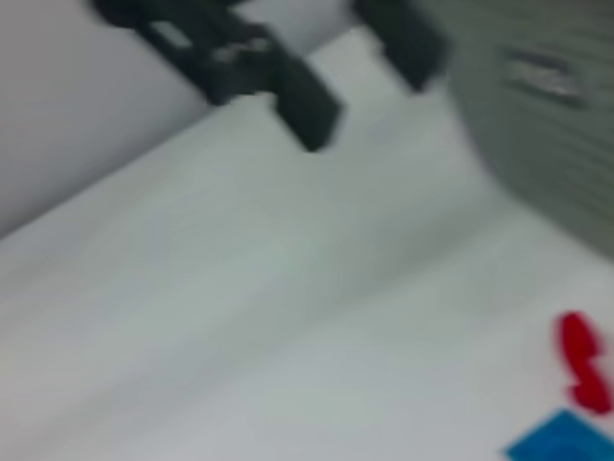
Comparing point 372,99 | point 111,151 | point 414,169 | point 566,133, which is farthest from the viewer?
point 111,151

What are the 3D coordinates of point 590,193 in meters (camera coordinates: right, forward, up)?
(0.123, 0.403, 0.016)

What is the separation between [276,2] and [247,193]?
242mm

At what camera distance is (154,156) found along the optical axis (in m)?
0.792

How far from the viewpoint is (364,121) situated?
2.168ft

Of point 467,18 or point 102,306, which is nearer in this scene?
point 467,18

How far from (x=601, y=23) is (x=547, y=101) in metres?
0.074

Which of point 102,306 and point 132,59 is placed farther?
point 132,59

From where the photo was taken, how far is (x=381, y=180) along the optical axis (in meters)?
0.584

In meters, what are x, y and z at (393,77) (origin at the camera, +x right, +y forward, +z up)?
(0.065, 0.700, 0.117)

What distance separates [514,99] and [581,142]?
0.155 ft

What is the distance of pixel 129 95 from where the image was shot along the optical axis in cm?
79.7

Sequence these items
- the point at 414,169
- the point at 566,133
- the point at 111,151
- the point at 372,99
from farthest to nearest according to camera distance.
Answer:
the point at 111,151
the point at 372,99
the point at 414,169
the point at 566,133

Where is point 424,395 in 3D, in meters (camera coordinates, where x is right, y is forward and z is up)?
(0.053, 0.413, -0.075)

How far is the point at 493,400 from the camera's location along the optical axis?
39.3cm

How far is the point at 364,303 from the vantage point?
488mm

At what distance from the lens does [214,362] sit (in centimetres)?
50.4

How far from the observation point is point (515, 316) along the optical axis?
1.408ft

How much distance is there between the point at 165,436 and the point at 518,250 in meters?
0.206

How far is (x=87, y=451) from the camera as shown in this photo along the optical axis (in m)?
0.490

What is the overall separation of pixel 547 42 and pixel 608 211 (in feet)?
0.278

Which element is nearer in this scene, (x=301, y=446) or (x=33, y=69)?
(x=301, y=446)

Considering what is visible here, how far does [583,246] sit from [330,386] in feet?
0.460
